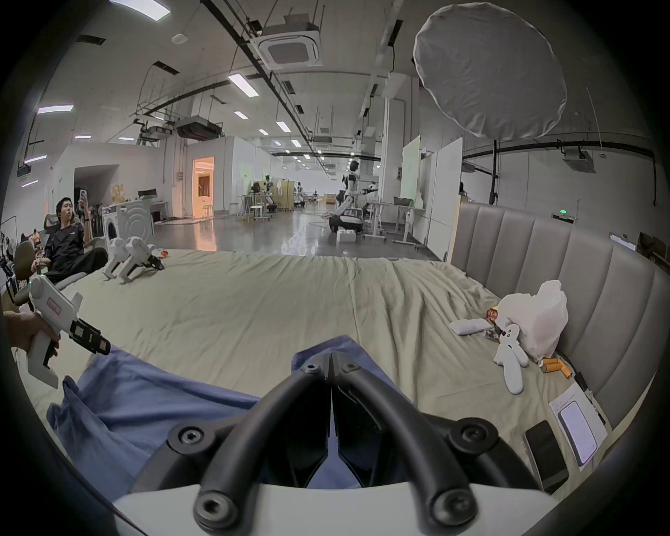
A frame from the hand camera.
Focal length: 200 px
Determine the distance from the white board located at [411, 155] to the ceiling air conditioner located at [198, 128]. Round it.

246 inches

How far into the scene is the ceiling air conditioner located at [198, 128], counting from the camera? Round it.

164 inches

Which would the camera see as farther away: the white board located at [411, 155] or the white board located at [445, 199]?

the white board located at [411, 155]

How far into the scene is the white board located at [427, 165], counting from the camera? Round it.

123 inches

